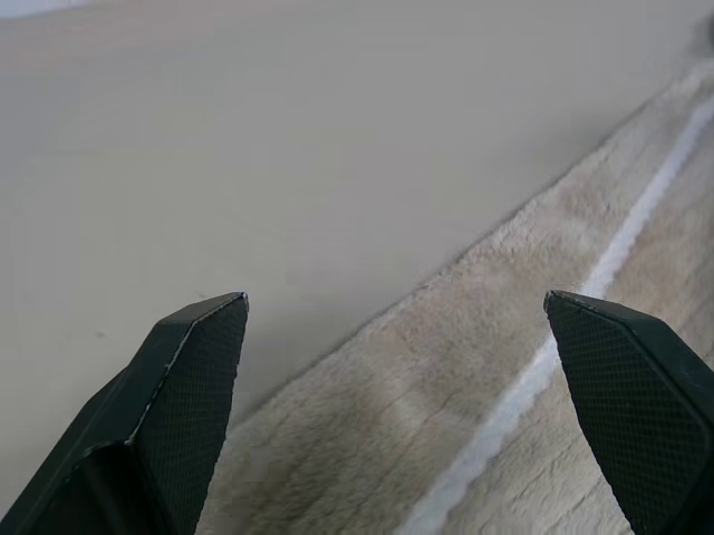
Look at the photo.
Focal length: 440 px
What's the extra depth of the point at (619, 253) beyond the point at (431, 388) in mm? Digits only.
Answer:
34
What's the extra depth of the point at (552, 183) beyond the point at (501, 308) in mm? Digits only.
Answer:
51
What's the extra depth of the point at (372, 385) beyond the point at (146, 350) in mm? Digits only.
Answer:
86
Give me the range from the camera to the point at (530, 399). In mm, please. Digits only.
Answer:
148
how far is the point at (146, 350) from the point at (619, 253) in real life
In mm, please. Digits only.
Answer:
189
